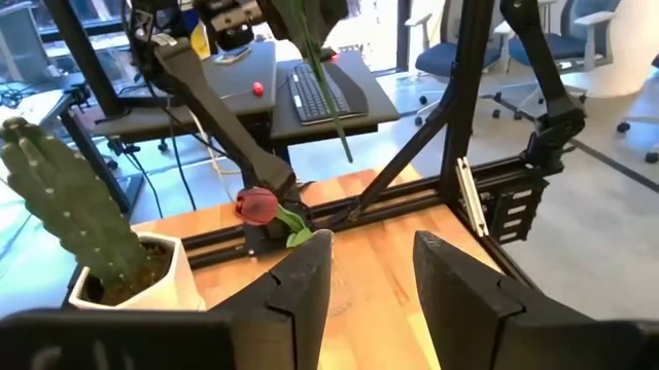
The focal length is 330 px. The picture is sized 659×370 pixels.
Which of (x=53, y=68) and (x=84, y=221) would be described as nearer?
(x=84, y=221)

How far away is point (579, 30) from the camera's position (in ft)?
7.953

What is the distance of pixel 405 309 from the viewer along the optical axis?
1.739ft

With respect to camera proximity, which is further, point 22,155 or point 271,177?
point 271,177

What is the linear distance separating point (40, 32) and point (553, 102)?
10.225 ft

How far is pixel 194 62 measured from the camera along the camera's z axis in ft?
1.662

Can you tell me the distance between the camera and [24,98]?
1.689 metres

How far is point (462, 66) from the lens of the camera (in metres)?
0.536

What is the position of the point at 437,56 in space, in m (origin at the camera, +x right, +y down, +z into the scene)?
(0.838, -1.064, 2.656)

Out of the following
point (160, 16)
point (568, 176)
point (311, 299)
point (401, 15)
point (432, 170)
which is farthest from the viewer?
point (401, 15)

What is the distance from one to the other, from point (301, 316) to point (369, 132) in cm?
91.5

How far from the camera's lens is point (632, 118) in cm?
248.2

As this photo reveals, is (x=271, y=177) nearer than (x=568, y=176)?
Yes

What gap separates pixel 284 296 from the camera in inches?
2.51

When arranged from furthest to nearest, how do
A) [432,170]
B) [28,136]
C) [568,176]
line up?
[568,176] > [432,170] > [28,136]

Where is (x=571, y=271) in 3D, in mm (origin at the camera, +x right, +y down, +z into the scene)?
(1127, 392, 1552)

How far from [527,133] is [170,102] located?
8.504 ft

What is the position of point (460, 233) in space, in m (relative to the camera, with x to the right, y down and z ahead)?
(0.250, 0.088, 0.649)

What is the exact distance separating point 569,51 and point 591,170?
93.8cm

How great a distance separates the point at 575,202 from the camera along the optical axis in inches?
75.49

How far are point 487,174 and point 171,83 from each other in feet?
2.177

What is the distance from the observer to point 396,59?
3483mm

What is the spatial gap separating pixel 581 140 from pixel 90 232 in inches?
116.57
